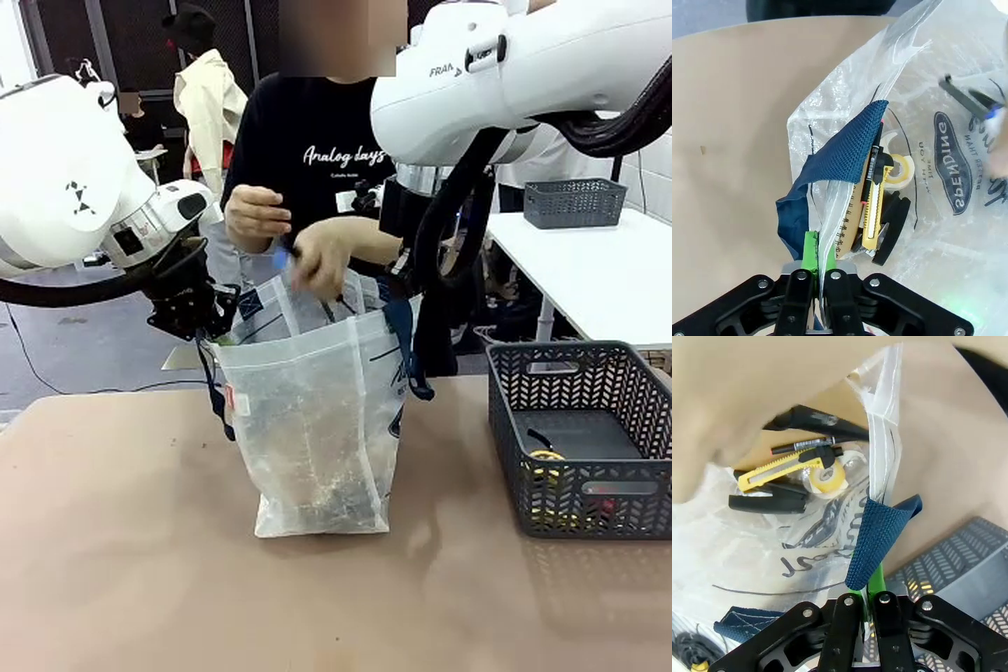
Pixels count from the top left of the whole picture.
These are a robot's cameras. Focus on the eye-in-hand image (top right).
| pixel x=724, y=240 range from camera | 319 millimeters |
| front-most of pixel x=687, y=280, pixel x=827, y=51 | Pixel x=687, y=280 |
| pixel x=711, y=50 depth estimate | 321 millimeters |
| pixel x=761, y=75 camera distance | 353 millimeters |
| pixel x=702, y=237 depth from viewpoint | 307 millimeters |
